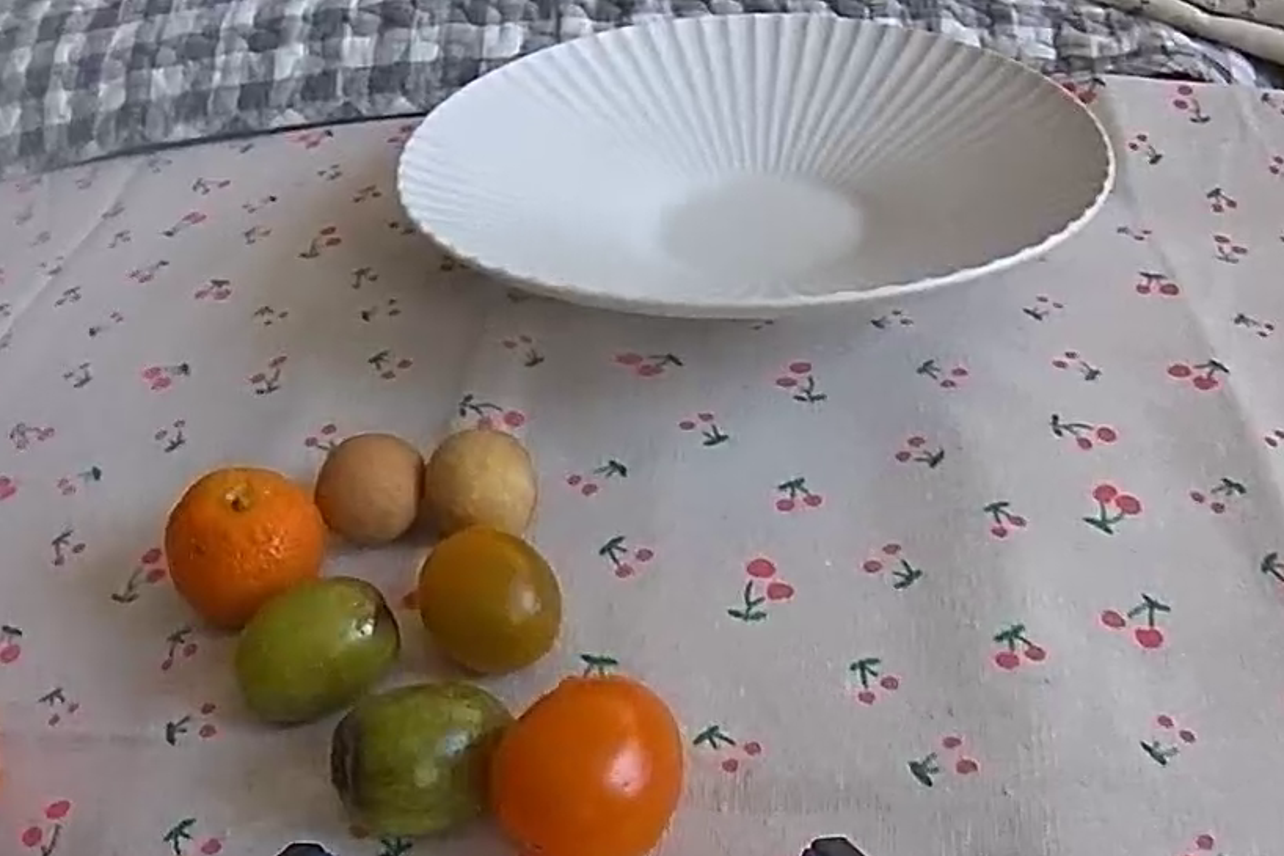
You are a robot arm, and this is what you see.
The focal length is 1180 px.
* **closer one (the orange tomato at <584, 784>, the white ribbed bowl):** orange tomato
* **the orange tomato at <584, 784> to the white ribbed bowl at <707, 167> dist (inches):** 10
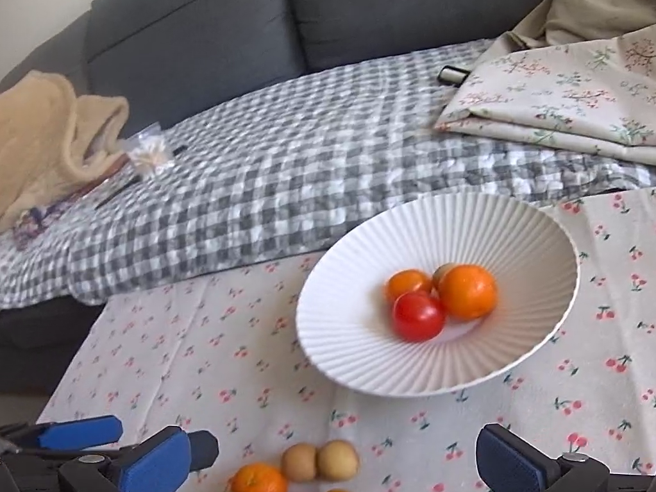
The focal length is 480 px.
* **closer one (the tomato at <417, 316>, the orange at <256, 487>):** orange
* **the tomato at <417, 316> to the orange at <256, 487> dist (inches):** 6
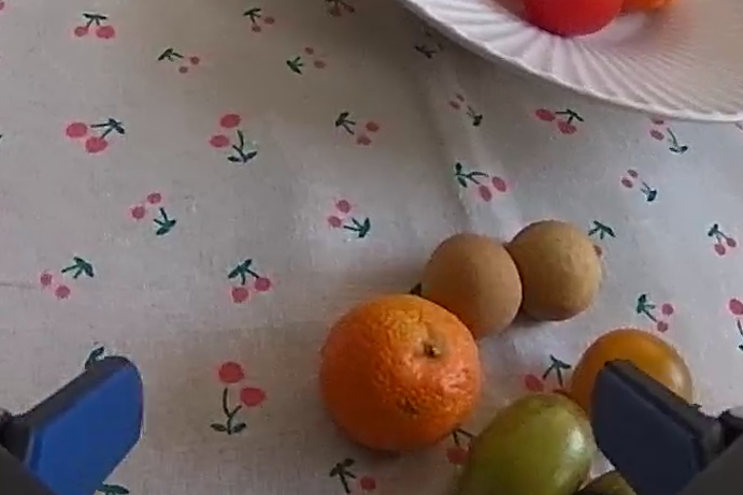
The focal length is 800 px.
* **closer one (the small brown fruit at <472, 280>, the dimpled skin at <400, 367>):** dimpled skin
